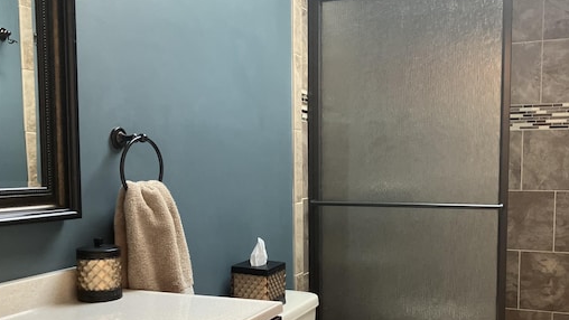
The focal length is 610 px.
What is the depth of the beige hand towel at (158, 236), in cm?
151.5
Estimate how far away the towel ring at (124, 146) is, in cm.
154.3
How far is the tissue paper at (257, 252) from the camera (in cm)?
209.8
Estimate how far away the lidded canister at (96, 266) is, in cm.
136.4
